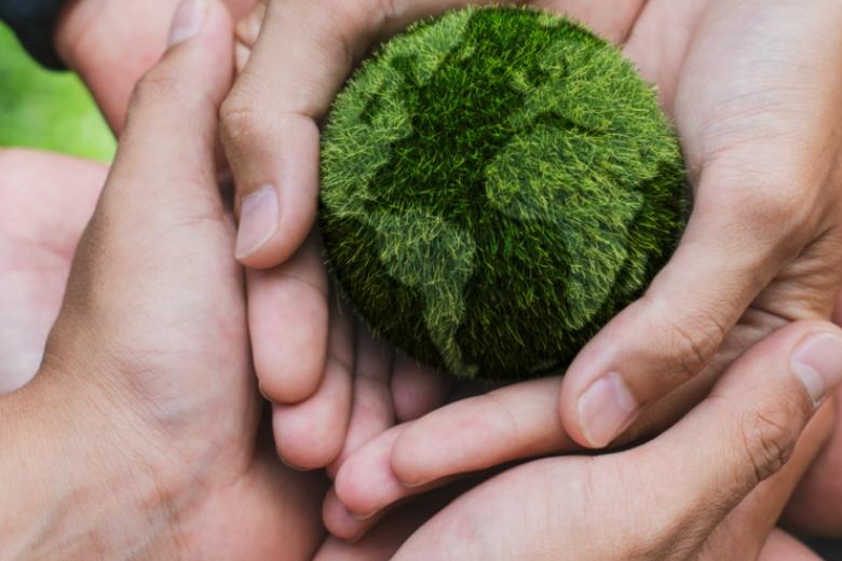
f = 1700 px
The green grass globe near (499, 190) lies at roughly 37 cm from the camera.
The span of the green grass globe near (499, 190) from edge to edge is 8 cm.
